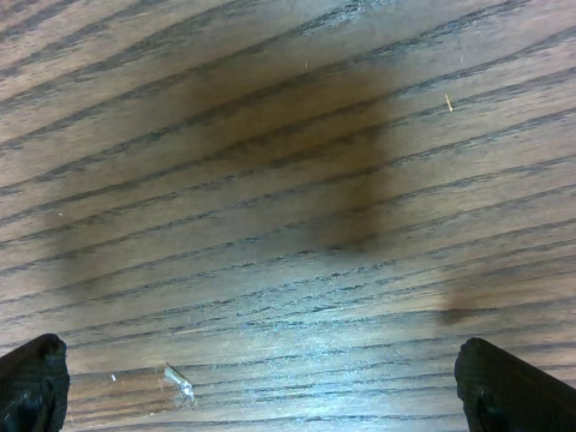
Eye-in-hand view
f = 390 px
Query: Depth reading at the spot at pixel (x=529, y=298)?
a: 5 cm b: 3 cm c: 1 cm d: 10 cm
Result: d: 10 cm
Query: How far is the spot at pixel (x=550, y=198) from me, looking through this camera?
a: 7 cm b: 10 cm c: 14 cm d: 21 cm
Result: b: 10 cm
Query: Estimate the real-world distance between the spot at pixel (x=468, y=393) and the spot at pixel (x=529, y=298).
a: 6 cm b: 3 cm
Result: b: 3 cm
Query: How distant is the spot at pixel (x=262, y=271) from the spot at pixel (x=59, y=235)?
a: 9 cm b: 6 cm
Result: b: 6 cm
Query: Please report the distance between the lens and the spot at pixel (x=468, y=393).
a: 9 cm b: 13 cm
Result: a: 9 cm
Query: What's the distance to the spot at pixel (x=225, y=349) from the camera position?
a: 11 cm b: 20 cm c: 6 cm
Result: a: 11 cm
